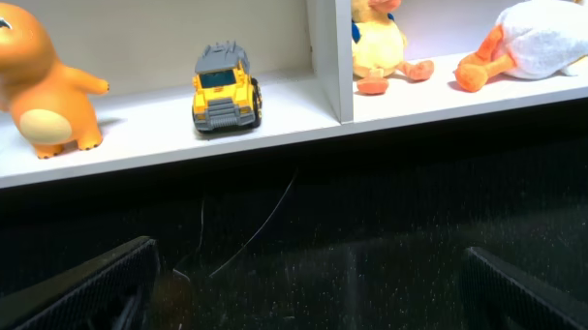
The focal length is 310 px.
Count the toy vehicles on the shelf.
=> One toy vehicle.
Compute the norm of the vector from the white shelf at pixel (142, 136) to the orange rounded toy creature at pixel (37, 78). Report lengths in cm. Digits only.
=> 10.0
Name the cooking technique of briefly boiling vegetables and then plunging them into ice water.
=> Blanching.
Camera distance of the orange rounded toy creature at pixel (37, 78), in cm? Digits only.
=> 27.7
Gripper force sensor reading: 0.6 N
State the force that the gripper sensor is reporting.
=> 0.6 N
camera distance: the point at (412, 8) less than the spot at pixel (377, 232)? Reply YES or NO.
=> NO
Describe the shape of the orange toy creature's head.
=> Its head is rounded.
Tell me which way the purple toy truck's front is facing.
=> The toy truck is yellow and grey, not purple; its front faces the camera.
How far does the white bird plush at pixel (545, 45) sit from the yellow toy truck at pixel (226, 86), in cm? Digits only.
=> 31.3
